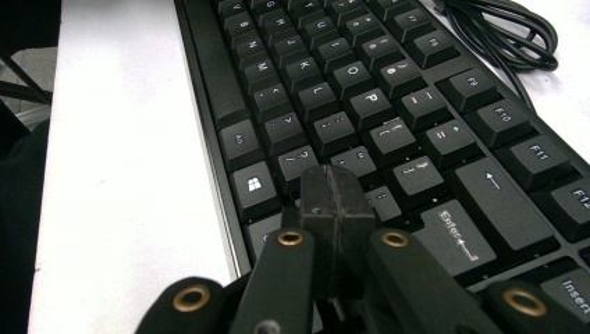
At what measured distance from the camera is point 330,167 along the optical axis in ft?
0.297

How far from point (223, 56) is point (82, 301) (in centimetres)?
13.1

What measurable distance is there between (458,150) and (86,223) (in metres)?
0.167

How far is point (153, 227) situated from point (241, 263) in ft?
0.187

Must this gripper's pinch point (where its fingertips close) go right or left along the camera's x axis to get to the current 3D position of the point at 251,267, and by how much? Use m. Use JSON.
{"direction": "left", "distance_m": 0.023}

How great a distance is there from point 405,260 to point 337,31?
5.16 inches

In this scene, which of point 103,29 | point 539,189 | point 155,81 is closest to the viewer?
point 539,189

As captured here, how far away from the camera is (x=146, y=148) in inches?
6.33

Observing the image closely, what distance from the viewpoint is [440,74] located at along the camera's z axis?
0.438ft

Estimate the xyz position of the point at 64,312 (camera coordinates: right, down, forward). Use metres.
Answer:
(-0.095, 0.060, 0.124)

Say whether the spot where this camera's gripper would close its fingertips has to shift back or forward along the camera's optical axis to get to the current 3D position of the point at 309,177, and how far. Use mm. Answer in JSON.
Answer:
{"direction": "back", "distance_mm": 26}

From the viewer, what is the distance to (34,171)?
24.3cm

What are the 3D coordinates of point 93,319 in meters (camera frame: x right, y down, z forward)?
(-0.080, 0.061, 0.120)

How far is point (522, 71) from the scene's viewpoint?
151 mm

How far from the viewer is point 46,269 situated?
0.445 ft

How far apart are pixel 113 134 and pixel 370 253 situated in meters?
0.164

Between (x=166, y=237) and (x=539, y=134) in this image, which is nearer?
(x=539, y=134)

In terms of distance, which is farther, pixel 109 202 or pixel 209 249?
pixel 109 202

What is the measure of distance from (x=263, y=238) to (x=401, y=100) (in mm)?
80

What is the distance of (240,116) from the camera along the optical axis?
141mm

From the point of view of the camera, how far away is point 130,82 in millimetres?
190

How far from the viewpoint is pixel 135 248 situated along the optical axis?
0.436 ft

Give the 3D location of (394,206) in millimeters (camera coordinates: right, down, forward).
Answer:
(35, 14, 106)

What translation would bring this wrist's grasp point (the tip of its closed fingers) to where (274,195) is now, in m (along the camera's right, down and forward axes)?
(-0.016, 0.004, 0.003)

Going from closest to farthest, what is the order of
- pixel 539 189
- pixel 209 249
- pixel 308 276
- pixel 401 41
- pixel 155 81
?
pixel 308 276 < pixel 539 189 < pixel 209 249 < pixel 401 41 < pixel 155 81

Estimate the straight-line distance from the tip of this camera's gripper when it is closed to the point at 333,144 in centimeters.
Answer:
2.0

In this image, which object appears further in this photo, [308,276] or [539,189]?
[539,189]
